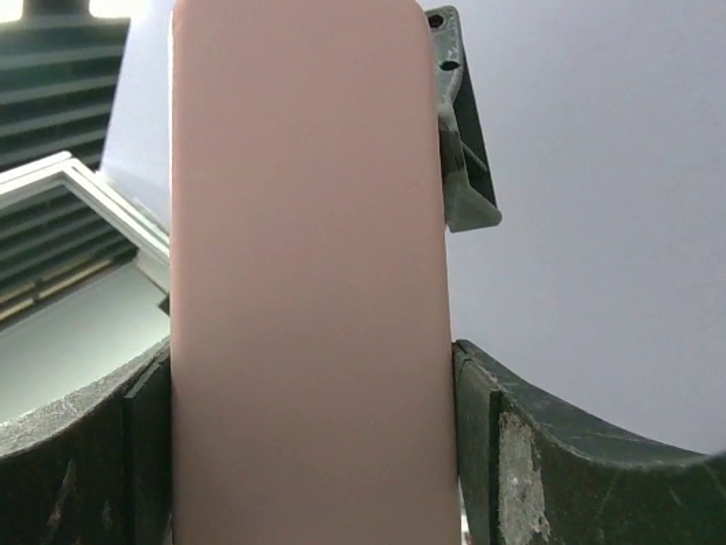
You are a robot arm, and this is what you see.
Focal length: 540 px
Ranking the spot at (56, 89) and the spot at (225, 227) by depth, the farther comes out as the spot at (56, 89).
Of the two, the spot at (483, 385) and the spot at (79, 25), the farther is the spot at (79, 25).
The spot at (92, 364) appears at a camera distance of 9 ft.
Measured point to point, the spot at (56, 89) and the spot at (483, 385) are 9 ft apart.
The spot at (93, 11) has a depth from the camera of 7 ft.
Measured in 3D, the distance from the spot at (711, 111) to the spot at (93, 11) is 8 ft.
